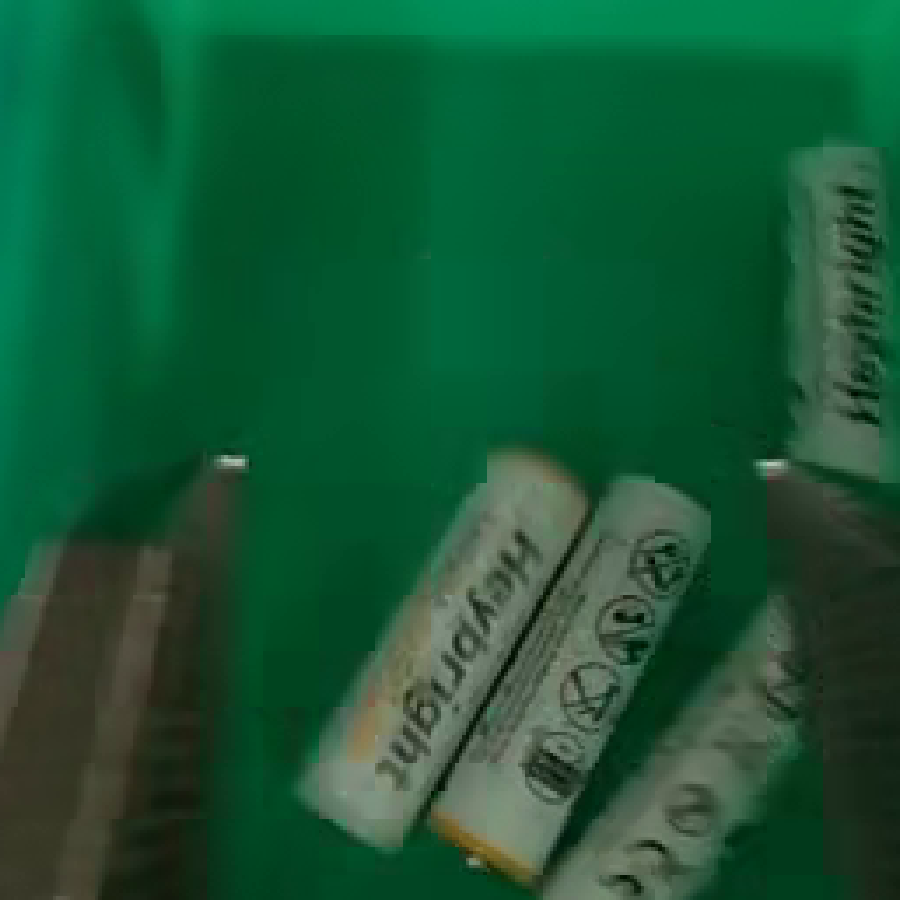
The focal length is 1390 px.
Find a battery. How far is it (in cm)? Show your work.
Location: (548, 723)
Endpoints: (476, 860), (669, 487)
Span in the image = √((669 − 476)² + (860 − 487)²) = 420 px
True span ≈ 5.3 cm
Distance = focal length × true span / span in the image = 1390 × 5.3 / 420 = 17.5 cm
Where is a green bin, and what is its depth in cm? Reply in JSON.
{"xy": [285, 113], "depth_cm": 21.0}
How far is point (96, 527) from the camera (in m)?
0.083
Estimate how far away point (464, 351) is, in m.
0.198
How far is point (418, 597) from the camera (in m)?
0.177
